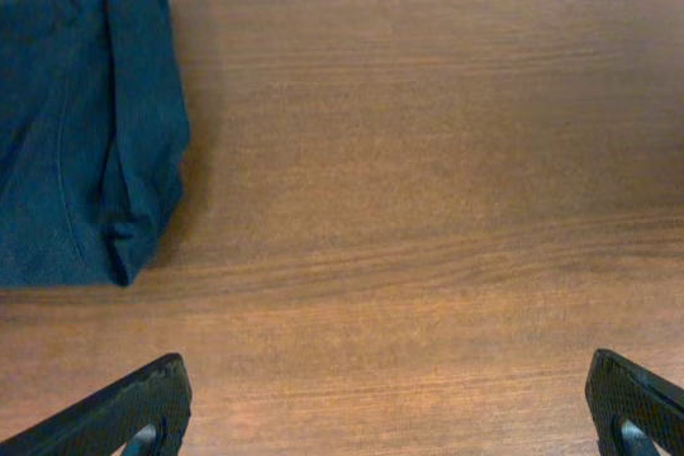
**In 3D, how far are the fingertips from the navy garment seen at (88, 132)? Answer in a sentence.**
Distance is 275 mm.

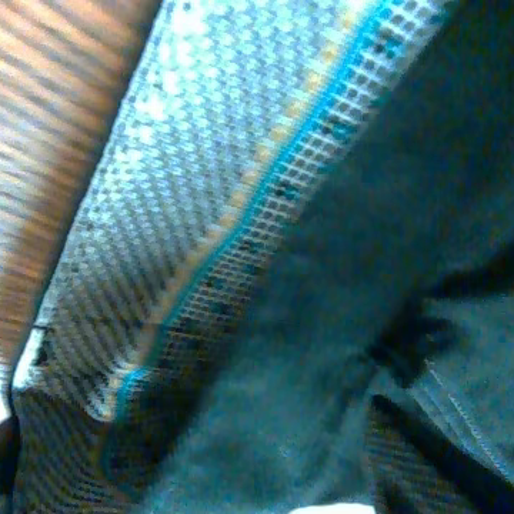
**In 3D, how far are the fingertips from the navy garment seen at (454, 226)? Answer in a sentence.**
Distance is 61 mm.

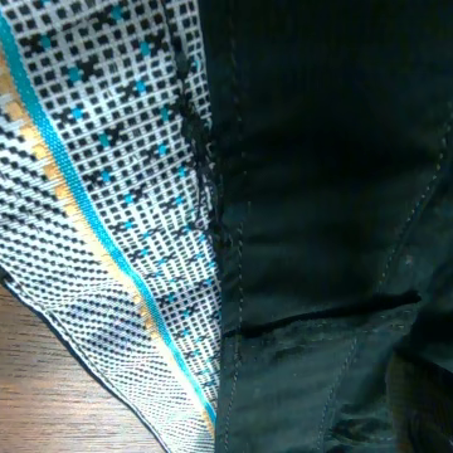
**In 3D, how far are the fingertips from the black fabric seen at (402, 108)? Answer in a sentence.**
Distance is 71 mm.

